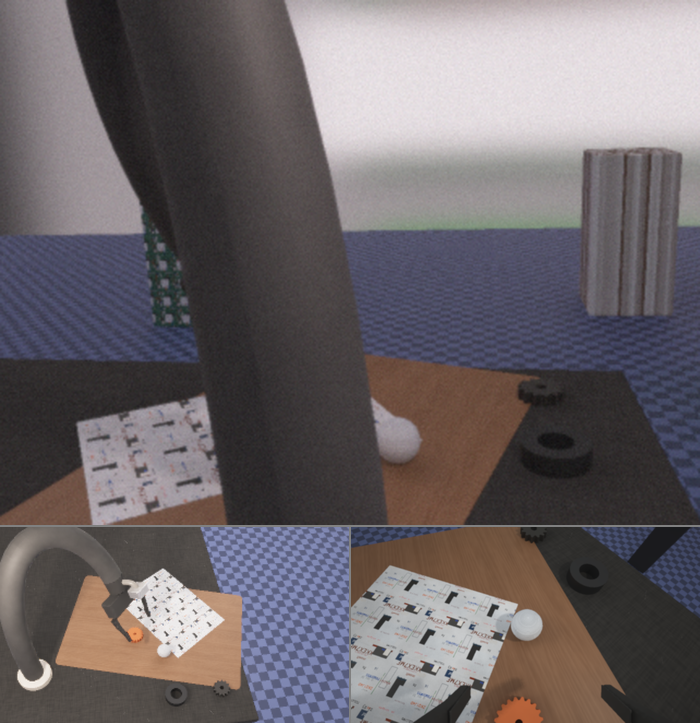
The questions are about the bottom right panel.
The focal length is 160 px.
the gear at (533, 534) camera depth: 29.5 centimetres
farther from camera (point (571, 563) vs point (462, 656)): point (571, 563)
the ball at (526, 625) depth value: 18.9 centimetres
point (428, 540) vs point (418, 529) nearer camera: point (428, 540)
